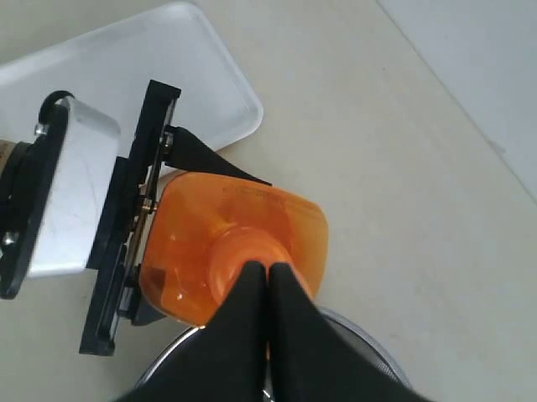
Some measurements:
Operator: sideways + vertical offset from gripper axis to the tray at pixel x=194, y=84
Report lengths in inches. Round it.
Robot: Left: 3 in, then up: 1 in
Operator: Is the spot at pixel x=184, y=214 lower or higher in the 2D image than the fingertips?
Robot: Higher
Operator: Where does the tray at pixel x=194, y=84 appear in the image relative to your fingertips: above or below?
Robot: Above
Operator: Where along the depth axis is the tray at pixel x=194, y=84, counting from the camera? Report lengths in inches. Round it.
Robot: 17 in
